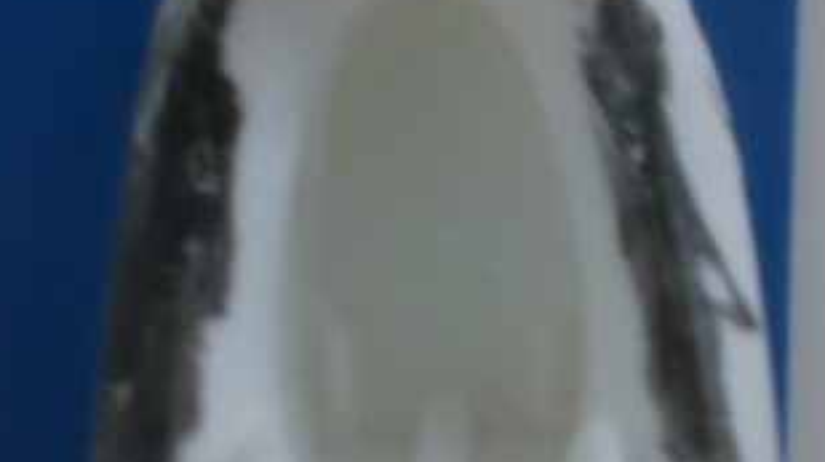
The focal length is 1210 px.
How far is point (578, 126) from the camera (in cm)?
13.2
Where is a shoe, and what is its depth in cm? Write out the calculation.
Position in the image: (441, 193)
Opposite edges: (118, 272), (756, 272)
Size in pixels = 756 - 118 = 638 px
True size ≈ 7.1 cm
Distance = focal length × true size / size in pixels = 1210 × 7.1 / 638 = 13.5 cm
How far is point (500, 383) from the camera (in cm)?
13.6
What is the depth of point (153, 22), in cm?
14.8
